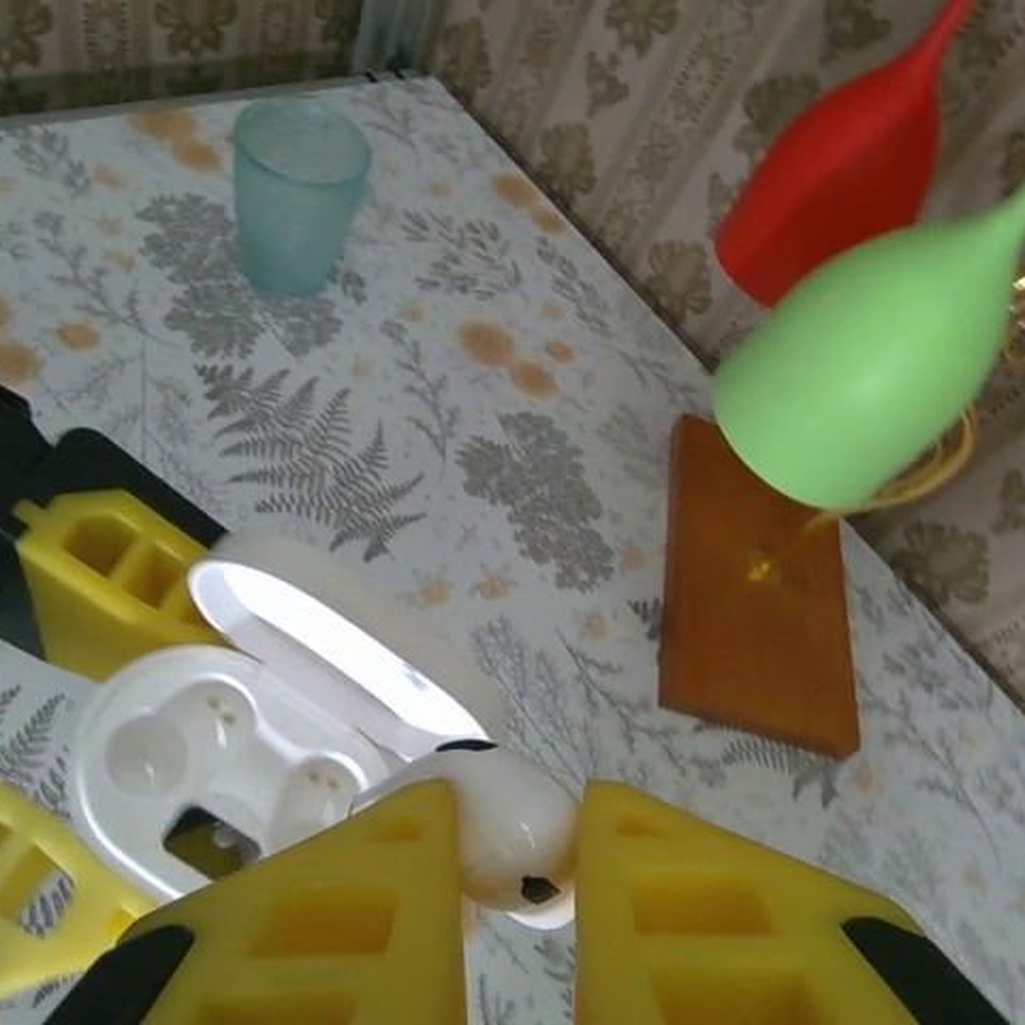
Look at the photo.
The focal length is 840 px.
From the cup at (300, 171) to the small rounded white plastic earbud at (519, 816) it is 471 mm.
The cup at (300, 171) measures 72 mm across.
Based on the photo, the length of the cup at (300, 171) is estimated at 114 mm.
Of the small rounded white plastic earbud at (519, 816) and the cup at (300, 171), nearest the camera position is the small rounded white plastic earbud.
